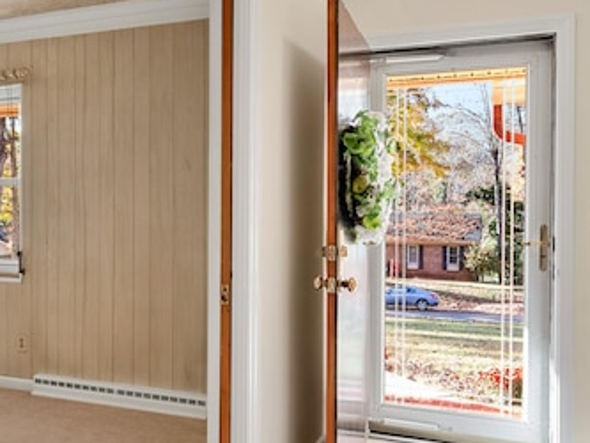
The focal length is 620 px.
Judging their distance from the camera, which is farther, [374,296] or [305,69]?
[374,296]

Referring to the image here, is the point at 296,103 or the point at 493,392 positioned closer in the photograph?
the point at 296,103

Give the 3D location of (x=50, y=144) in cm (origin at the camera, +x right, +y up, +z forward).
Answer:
(-159, 50, 386)

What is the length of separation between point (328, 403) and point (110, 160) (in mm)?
2109

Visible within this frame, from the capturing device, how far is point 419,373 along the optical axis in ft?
11.4

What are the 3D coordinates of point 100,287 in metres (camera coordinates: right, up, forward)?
(-1.23, -0.42, 3.78)

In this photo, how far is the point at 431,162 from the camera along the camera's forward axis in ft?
11.2

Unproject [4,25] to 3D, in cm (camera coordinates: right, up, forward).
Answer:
(-193, 130, 390)

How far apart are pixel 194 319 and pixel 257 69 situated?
188 cm

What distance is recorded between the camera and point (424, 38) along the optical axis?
3248 mm

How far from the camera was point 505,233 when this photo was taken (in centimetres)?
333

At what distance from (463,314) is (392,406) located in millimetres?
635

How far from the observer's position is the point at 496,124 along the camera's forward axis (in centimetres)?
333

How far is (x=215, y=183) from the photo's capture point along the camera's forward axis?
218cm

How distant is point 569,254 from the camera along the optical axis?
3078 millimetres

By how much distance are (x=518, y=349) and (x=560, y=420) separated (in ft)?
1.27

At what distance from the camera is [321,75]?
124 inches

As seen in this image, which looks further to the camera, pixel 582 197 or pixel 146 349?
pixel 146 349

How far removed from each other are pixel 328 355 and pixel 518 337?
4.41 ft

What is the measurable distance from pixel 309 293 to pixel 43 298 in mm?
1951

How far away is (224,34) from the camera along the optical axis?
85.2 inches
